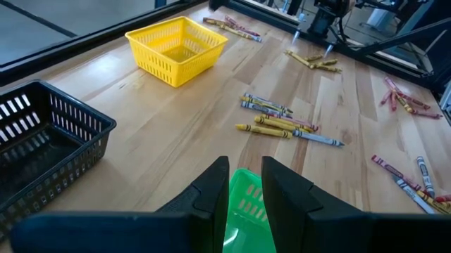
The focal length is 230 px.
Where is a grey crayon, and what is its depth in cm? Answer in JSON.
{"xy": [420, 160], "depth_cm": 39.7}
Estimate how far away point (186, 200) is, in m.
0.06
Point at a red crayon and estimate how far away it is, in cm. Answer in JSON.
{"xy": [376, 159], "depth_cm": 37.3}
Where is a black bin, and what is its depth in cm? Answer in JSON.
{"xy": [55, 131], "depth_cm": 26.8}
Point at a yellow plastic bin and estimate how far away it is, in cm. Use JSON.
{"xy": [177, 48], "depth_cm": 46.8}
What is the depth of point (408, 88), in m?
0.62
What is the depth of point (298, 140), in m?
0.36
